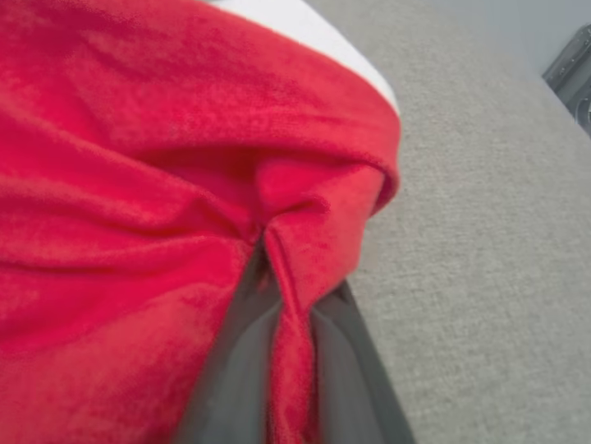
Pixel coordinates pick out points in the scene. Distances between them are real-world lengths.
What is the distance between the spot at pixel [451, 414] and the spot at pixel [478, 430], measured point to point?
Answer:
1.0 centimeters
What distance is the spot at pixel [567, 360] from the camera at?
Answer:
14.3 centimeters
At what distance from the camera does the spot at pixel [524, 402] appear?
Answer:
13.1 centimeters
